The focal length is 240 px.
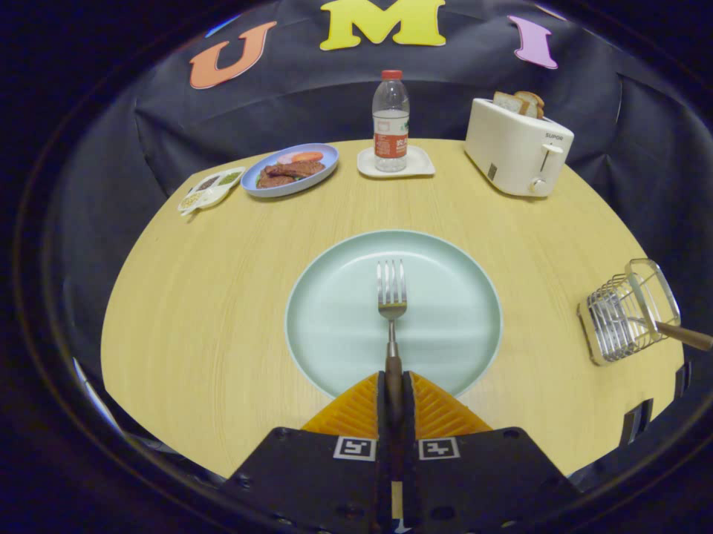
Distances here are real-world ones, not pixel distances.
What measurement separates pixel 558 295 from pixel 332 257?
10.97 inches

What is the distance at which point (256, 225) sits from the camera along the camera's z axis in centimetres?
36.8

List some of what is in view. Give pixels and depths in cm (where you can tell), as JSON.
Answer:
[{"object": "white toaster", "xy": [517, 147], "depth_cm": 25.3}, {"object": "wire cutlery holder", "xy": [622, 315]}, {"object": "round wooden table", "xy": [199, 311], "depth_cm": 26.6}, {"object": "metal fork", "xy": [391, 297], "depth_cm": 20.6}, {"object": "pale green plate", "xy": [333, 297], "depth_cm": 25.1}, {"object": "water bottle", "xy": [390, 122]}]

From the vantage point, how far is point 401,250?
27.6 cm

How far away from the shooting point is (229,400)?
0.186 m

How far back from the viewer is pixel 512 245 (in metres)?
0.272

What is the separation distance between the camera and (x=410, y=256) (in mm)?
272

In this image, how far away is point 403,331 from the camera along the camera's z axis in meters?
0.218

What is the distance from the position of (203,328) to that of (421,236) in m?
0.301

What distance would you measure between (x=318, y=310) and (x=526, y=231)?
0.314m

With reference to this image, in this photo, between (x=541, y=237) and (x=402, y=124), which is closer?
(x=541, y=237)

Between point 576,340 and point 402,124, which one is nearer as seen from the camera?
point 576,340

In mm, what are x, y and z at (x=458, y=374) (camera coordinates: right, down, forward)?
(86, 110, 176)

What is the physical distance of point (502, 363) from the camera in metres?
0.179

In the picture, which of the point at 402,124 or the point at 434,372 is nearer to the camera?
the point at 434,372

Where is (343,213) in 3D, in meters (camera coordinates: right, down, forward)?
(-0.021, -0.093, 0.354)

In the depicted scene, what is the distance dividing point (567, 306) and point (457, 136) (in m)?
0.637

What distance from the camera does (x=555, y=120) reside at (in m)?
0.416
